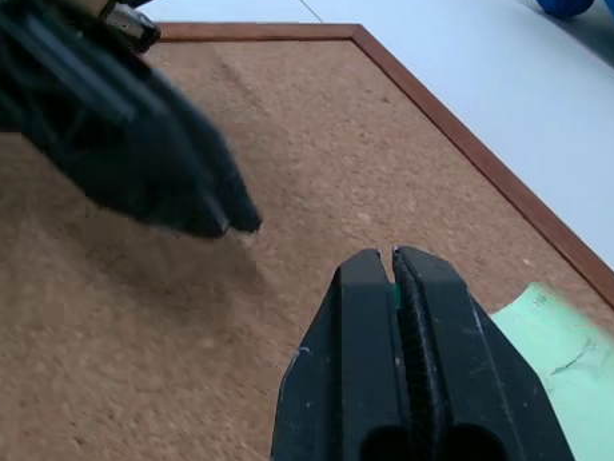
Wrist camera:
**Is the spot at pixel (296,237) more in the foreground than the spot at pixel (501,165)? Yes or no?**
yes

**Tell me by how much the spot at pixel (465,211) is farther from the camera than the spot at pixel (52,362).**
9 cm

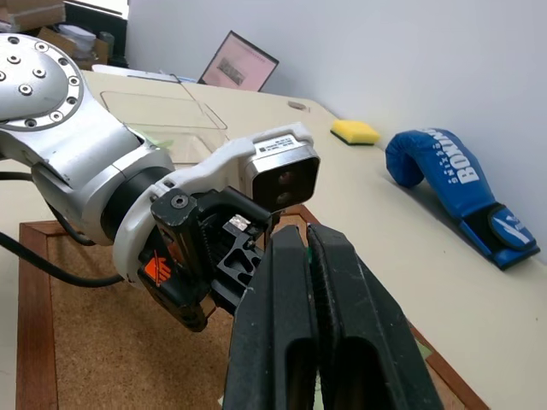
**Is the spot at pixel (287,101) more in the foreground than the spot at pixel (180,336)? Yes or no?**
no

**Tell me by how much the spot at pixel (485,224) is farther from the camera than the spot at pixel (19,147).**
32 cm

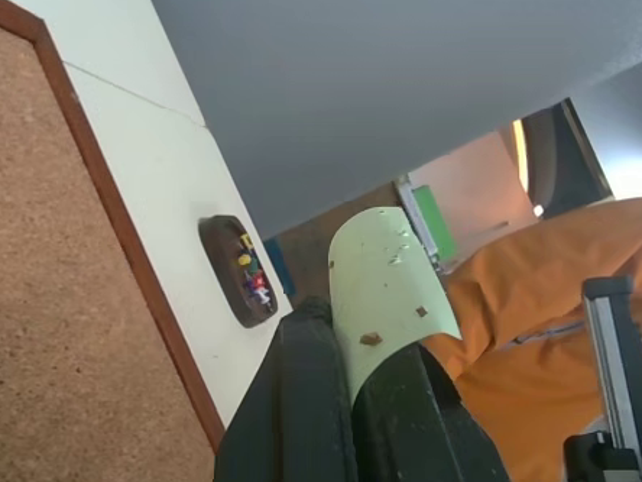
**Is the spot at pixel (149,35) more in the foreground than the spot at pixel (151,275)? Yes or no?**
no

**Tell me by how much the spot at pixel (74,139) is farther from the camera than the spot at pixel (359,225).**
16 cm

